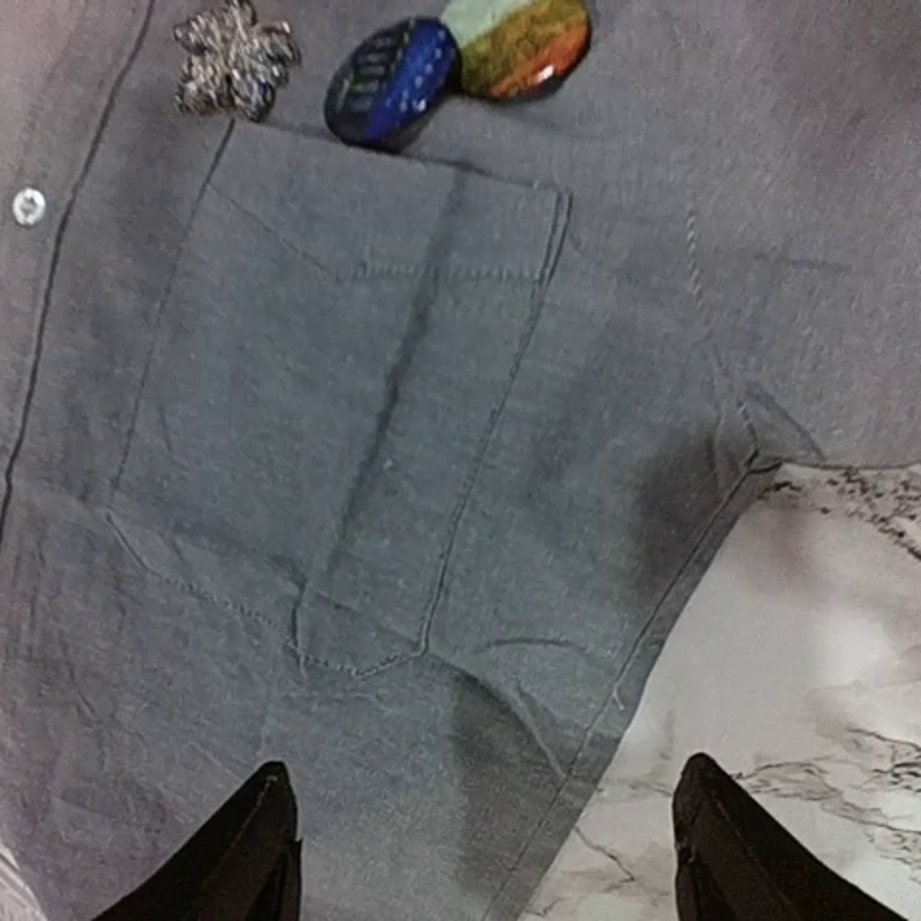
Q: If the arm is centered on the brooch at (238,54) and needs to be centered on the multicoloured badge at (517,43), does it move right or left in the camera view?
A: right
Q: With the camera turned upside down around its lens axis, which side of the multicoloured badge at (517,43) would the brooch at (238,54) be on, left or right?
A: right
